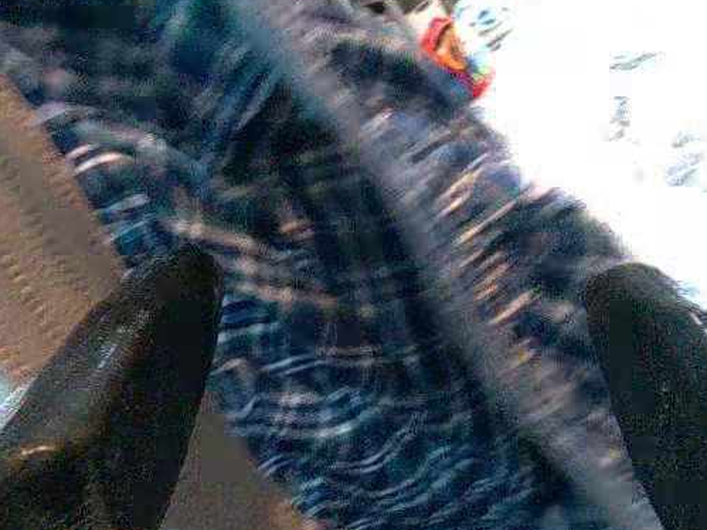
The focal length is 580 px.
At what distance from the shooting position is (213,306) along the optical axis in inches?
3.82

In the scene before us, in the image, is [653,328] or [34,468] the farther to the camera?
[653,328]

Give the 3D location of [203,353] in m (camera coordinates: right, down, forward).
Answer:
(-0.024, 0.014, 0.093)

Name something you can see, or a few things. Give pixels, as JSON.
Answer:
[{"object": "plaid cloth", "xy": [374, 292]}]

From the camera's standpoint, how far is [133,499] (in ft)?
0.222

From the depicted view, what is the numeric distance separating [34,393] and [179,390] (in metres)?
0.020

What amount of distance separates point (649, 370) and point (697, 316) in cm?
1.0

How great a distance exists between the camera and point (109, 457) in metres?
0.062

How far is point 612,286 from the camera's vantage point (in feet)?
0.301

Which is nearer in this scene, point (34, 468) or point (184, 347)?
point (34, 468)

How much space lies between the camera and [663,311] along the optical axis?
79 millimetres

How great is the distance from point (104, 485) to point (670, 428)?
70 mm

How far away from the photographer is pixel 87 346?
0.229 feet

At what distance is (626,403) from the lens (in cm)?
8.8

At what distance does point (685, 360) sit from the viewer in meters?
0.073

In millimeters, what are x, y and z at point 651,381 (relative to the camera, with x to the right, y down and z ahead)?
(42, 16, 81)
